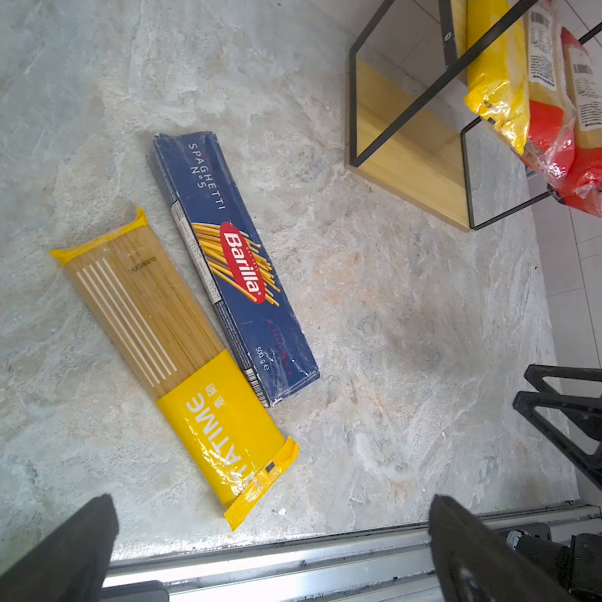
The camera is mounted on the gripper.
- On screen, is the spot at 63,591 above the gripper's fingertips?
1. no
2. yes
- 1
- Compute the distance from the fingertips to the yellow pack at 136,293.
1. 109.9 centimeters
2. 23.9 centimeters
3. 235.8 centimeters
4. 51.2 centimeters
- 2
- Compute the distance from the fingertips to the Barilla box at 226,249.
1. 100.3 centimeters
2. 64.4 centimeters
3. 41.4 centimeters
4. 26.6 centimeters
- 4
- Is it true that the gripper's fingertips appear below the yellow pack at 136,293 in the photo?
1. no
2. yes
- 2
